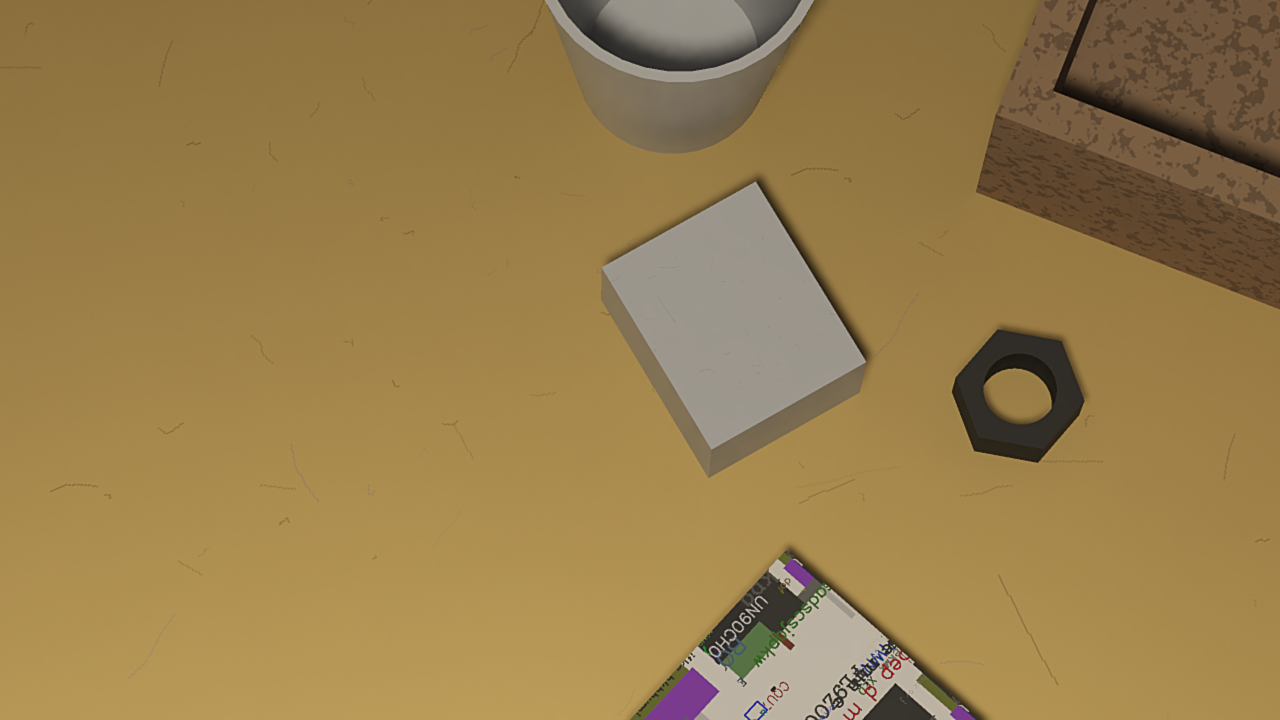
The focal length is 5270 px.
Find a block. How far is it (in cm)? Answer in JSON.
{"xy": [732, 329], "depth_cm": 147.6}
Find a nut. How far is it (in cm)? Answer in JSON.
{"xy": [1034, 361], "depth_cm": 149.7}
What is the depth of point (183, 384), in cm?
150.5
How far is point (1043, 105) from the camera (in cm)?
145.1
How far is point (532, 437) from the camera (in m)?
1.503
